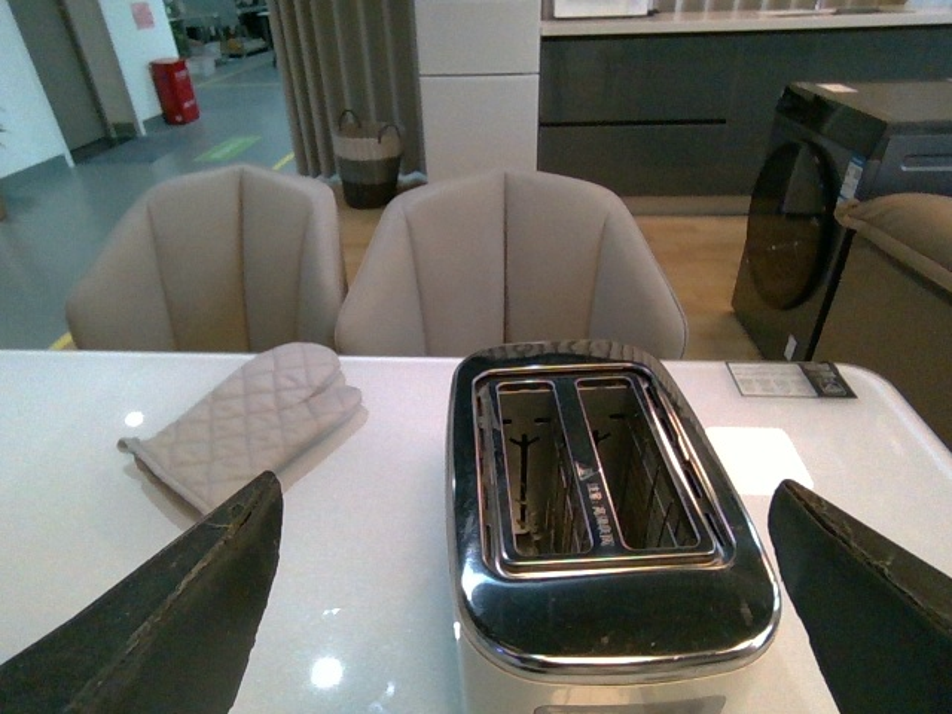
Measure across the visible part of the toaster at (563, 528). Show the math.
True size ~ 15.4 cm
Opposite edges: (448, 531), (751, 524)
Size in the image = sqrt((751 - 448)**2 + (531 - 524)**2) = 303 px
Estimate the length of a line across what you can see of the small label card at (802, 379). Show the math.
True size ~ 13.4 cm
Opposite edges: (733, 378), (843, 381)
Size in the image = sqrt((843 - 733)**2 + (381 - 378)**2) = 110 px
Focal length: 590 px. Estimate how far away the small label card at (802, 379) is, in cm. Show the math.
Distance from the camera = focal length * true size / size in the image = 590 * 13.4 / 110 = 71.9 cm
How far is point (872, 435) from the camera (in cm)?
64.6
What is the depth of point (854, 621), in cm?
8.1
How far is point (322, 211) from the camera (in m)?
0.917
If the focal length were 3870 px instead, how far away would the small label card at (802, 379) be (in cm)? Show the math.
Distance from the camera = focal length * true size / size in the image = 3870 * 13.4 / 110 = 471.4 cm
